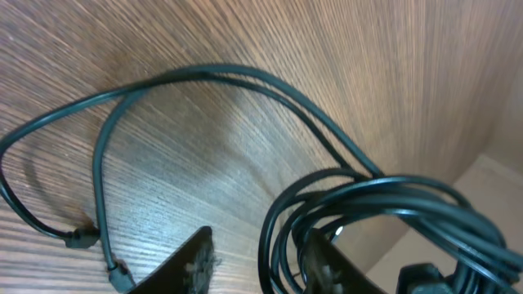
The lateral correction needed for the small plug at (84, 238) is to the left.
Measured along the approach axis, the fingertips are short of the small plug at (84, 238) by forty millimetres.
